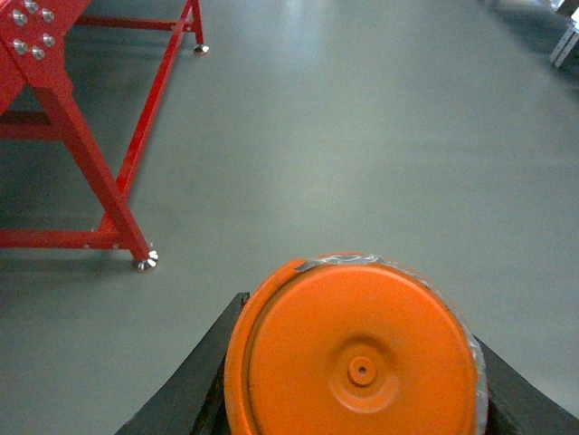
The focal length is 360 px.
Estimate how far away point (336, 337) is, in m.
0.065
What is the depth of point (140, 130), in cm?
134.8
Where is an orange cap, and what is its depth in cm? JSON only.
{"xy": [348, 349], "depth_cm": 6.4}
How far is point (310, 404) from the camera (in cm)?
6.2
